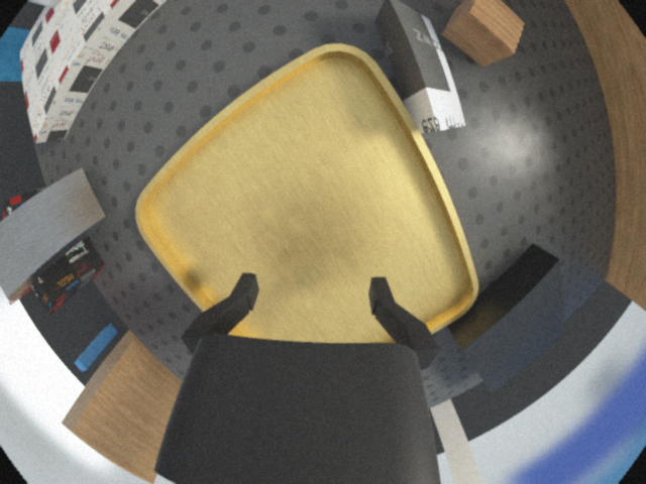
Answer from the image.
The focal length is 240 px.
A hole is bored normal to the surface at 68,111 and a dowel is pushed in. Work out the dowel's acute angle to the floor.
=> 0°
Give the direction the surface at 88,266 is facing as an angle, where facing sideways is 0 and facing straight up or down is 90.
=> 0°
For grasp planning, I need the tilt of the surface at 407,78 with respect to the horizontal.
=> 90°
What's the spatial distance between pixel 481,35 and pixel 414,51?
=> 7 cm
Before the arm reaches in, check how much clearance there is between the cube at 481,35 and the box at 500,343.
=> 18 cm
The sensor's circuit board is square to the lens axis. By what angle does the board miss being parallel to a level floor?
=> 21°
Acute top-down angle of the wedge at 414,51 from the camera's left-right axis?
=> 73°
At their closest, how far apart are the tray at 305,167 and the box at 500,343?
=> 1 cm
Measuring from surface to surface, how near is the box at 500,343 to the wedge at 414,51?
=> 15 cm
